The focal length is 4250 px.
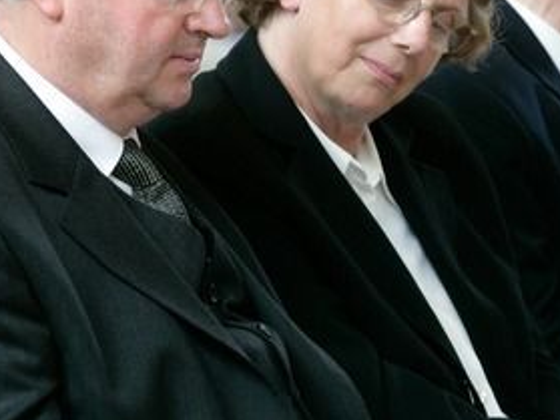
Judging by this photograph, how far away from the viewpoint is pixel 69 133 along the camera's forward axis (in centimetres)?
463

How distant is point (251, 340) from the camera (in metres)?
4.69

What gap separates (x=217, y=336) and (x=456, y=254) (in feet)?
5.62

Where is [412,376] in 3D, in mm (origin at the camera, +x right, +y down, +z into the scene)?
(172, 217, 5539)

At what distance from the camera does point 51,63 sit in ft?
15.3

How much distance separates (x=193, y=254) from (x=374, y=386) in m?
0.87

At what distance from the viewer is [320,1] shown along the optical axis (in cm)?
573

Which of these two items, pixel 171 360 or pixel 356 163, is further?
pixel 356 163

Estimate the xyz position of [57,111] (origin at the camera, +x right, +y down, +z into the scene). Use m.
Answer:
(-0.24, -0.11, 4.66)

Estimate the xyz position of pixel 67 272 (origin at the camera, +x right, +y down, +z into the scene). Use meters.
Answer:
(-0.22, 0.06, 4.37)

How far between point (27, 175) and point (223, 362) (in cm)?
29

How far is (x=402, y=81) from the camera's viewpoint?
571 cm

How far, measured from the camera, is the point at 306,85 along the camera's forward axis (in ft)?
19.0

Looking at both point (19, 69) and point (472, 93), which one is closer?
point (19, 69)

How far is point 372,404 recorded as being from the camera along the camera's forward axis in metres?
5.51

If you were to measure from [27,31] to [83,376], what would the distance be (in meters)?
0.52

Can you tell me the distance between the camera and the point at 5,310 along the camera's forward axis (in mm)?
4200

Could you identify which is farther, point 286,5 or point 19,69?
point 286,5

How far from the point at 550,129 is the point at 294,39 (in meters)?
1.12

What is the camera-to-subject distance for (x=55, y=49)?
15.2 feet

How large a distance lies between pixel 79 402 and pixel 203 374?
0.20 metres
